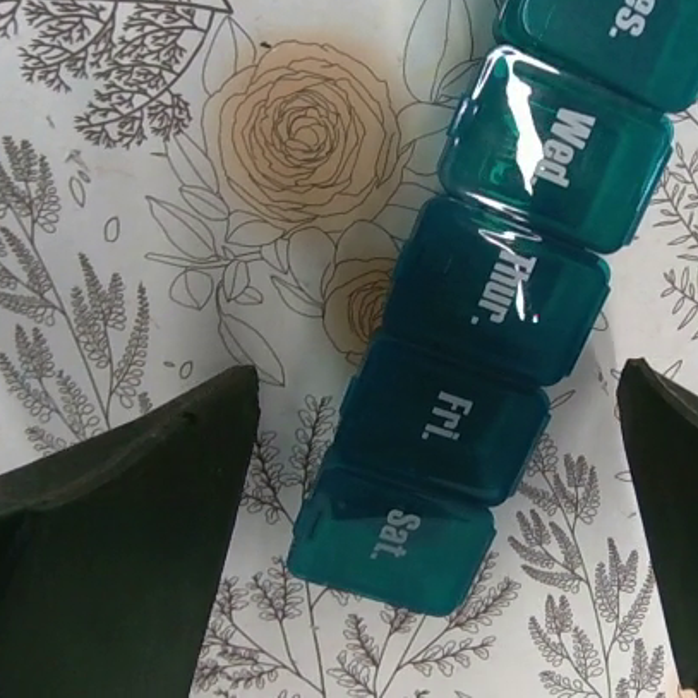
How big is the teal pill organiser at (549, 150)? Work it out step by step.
Real size ≈ 3.9 cm
Opposite edges: (459, 111), (649, 195)
Apparent size = √((649 - 459)² + (195 - 111)²) = 208 px
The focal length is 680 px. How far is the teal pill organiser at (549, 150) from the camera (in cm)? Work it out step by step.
Distance from the camera = focal length · real size / apparent size = 680 · 3.9 / 208 = 12.8 cm
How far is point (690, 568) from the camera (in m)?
0.11
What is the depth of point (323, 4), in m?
0.14
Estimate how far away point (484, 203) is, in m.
0.12
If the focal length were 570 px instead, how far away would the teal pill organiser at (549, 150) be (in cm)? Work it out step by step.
Distance from the camera = focal length · real size / apparent size = 570 · 3.9 / 208 = 10.7 cm
